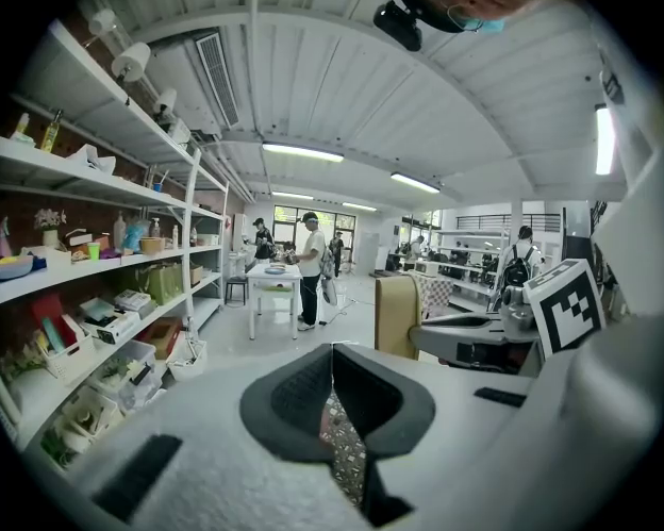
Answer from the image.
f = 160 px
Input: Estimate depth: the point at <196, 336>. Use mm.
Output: About 1334 mm
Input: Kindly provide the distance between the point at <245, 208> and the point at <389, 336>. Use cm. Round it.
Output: About 588 cm
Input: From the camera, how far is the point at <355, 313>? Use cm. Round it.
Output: About 281 cm
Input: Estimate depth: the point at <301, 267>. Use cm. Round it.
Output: About 204 cm
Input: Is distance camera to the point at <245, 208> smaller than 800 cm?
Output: Yes
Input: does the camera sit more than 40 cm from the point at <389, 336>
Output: No
